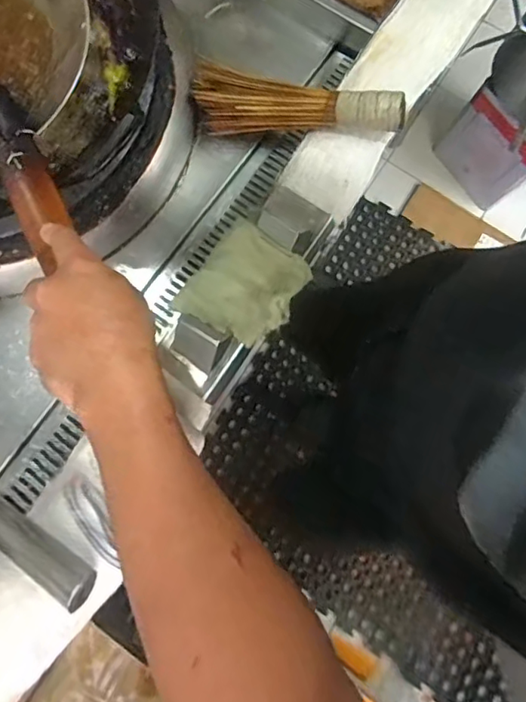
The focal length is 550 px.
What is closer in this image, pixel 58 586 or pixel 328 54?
pixel 58 586

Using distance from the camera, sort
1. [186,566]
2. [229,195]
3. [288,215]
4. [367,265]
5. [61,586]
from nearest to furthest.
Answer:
[186,566] < [61,586] < [288,215] < [229,195] < [367,265]

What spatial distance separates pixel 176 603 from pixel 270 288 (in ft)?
1.18

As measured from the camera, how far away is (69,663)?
2.178ft

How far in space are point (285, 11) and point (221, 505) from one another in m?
0.71

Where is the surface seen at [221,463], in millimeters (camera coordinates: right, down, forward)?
(-64, 147, 896)

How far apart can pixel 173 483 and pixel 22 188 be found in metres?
0.29

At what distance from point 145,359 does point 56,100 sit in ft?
1.12

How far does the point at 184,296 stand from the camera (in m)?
0.63

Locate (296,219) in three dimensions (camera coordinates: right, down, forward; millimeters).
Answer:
(39, -163, 652)

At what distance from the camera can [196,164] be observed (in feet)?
2.37

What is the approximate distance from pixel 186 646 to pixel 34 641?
309 millimetres

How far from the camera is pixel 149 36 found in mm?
554

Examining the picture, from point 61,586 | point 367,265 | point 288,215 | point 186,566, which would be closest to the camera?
point 186,566

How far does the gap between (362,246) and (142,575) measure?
1224 millimetres

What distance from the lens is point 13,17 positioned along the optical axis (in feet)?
1.75

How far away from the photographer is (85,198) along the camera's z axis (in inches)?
24.04

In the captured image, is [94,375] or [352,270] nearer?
[94,375]

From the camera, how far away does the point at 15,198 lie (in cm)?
46.8

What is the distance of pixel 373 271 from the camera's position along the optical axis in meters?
1.45

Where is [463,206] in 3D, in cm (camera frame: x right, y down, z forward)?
(55.3, -40.8, 149.4)

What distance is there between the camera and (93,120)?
1.725ft

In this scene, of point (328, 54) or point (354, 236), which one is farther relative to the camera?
point (354, 236)
